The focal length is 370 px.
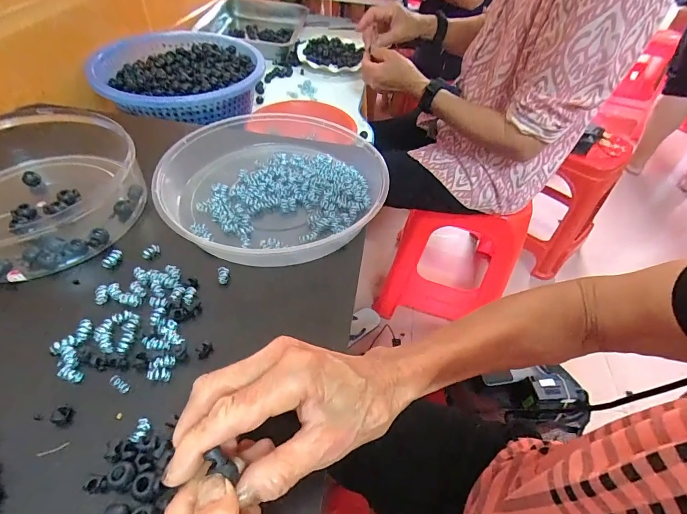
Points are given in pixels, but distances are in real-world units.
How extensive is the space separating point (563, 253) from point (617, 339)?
46.41 inches

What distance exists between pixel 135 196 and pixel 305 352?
0.29 m

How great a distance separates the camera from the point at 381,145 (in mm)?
1059

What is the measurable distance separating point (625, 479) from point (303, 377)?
0.619 feet

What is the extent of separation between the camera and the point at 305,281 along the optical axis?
0.37 metres

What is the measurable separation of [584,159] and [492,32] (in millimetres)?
619

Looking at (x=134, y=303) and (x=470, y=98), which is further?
(x=470, y=98)

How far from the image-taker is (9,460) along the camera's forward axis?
0.24 meters

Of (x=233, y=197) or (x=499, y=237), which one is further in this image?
(x=499, y=237)

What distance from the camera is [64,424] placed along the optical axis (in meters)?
0.25

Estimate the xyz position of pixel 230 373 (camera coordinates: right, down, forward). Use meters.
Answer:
(-0.064, 0.066, 0.211)

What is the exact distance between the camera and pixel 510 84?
0.65 meters

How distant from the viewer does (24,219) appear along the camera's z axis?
0.35 m

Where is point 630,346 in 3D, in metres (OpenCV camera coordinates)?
(0.237, 0.074, 0.308)

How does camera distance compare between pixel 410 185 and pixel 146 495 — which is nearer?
pixel 146 495

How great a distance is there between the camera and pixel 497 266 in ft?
3.34

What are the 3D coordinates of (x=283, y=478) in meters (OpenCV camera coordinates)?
(-0.030, 0.112, 0.189)

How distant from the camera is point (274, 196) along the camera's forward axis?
0.41 m

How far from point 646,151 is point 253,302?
81.95 inches

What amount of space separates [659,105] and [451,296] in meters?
1.37

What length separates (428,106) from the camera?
0.73 meters

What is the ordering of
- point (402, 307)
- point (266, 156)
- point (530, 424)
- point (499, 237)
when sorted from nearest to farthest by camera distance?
point (266, 156) < point (530, 424) < point (499, 237) < point (402, 307)

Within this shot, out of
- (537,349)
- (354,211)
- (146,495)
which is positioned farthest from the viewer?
(354,211)
